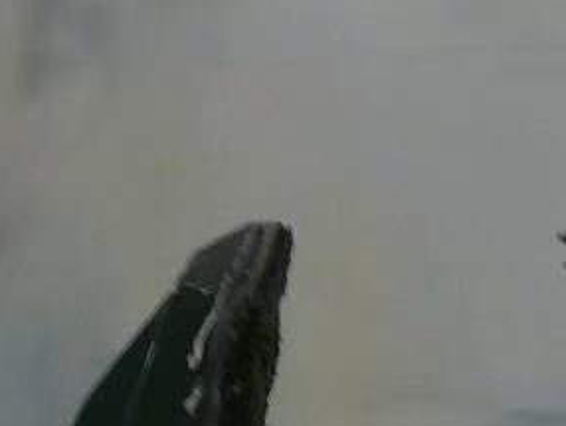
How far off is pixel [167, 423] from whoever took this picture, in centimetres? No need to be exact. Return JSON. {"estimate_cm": 8}
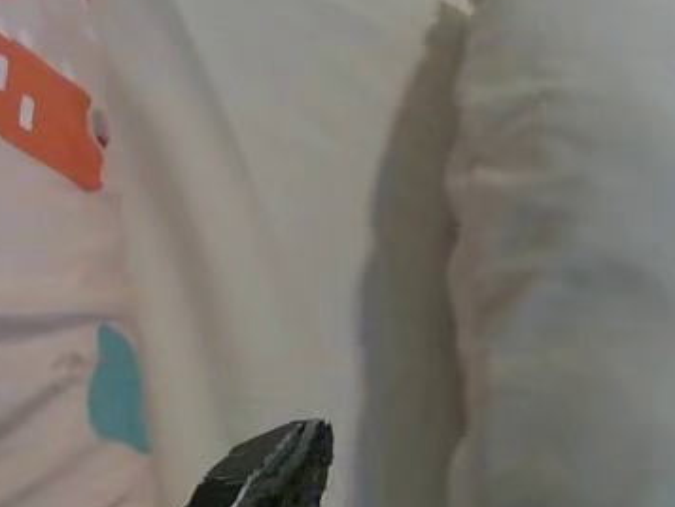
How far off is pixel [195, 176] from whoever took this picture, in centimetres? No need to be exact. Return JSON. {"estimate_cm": 48}
